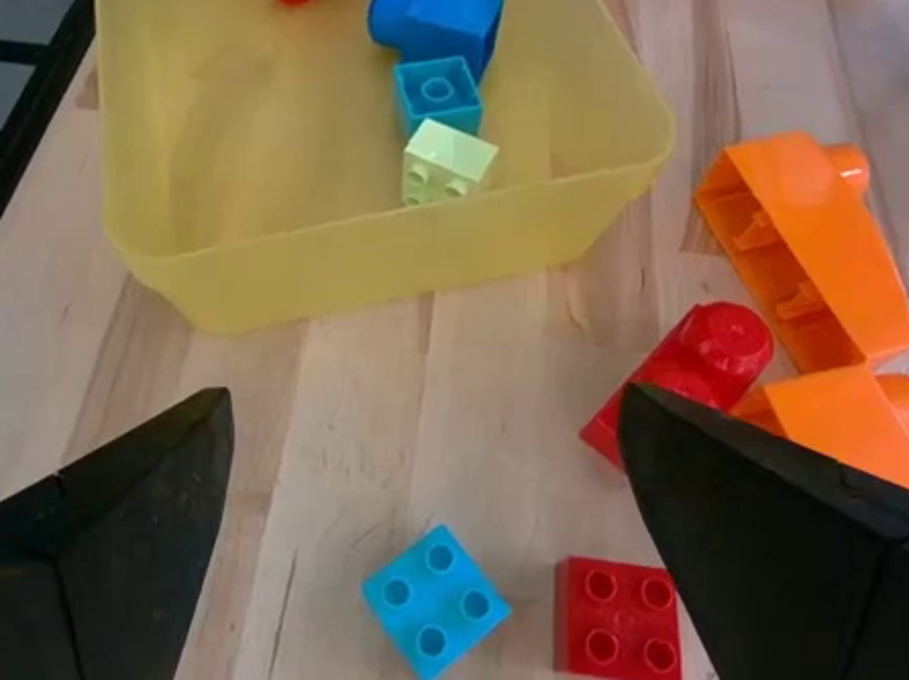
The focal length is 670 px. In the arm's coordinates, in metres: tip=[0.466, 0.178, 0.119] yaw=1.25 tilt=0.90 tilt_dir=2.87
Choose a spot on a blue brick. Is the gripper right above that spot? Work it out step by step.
Blue brick: pixel (431, 597)
Going straight down, the gripper lands at: (435, 546)
Offset right in the picture ≈ -0.002 m
Offset up in the picture ≈ -0.014 m
Picture right, in the arm's axes = (cos(yaw), sin(yaw)) = (cos(1.25), sin(1.25)) = (0.315, 0.949)
Picture up, in the arm's axes = (-sin(yaw), cos(yaw)) = (-0.949, 0.315)
Move = offset right × picture right + offset up × picture up = -0.002 × (0.315, 0.949) + (-0.014) × (-0.949, 0.315) = (0.013, -0.006) m
Target = tip + move = (0.466, 0.178) + (0.013, -0.006) = (0.479, 0.172) m
Distance to move = √(0.013² + (-0.006)²) = 0.014 m
Lined up (within 0.02 m)? 0.014 < 0.02, so yes
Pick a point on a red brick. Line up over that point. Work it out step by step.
Red brick: pixel (614, 615)
Going straight down, the gripper lands at: (435, 546)
Offset right in the picture ≈ 0.051 m
Offset up in the picture ≈ -0.019 m
Picture right, in the arm's axes = (cos(yaw), sin(yaw)) = (cos(1.25), sin(1.25)) = (0.315, 0.949)
Picture up, in the arm's axes = (-sin(yaw), cos(yaw)) = (-0.949, 0.315)
Move = offset right × picture right + offset up × picture up = 0.051 × (0.315, 0.949) + (-0.019) × (-0.949, 0.315) = (0.034, 0.042) m
Target = tip + move = (0.466, 0.178) + (0.034, 0.042) = (0.500, 0.220) m
Distance to move = √(0.034² + 0.042²) = 0.054 m
Lined up to begin with (within 0.02 m)? 0.054 ≥ 0.02, so no
